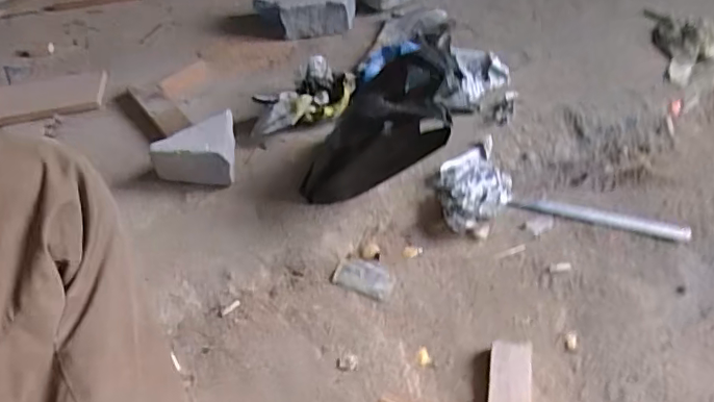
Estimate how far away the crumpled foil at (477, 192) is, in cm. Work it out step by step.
Endpoints: (447, 160), (484, 238)
Physical size ≈ 13.6 cm
Size in the image = √((484 − 447)² + (238 − 160)²) = 86 px
Focal length ≈ 600 px
Distance = focal length × physical size / size in the image = 600 × 13.6 / 86 = 94.9 cm
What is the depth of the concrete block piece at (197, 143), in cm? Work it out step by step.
Endpoints: (149, 147), (235, 147)
Physical size ≈ 14.2 cm
Size in the image = 235 − 149 = 86 px
Distance = focal length × physical size / size in the image = 600 × 14.2 / 86 = 99.1 cm
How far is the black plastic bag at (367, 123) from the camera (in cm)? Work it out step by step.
Endpoints: (301, 195), (445, 108)
Physical size ≈ 25.4 cm
Size in the image = √((445 − 301)² + (195 − 108)²) = 168 px
Distance = focal length × physical size / size in the image = 600 × 25.4 / 168 = 90.7 cm
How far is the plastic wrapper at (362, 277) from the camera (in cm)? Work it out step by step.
Endpoints: (336, 267), (393, 288)
Physical size ≈ 8.8 cm
Size in the image = √((393 − 336)² + (288 − 267)²) = 61 px
Distance = focal length × physical size / size in the image = 600 × 8.8 / 61 = 86.6 cm
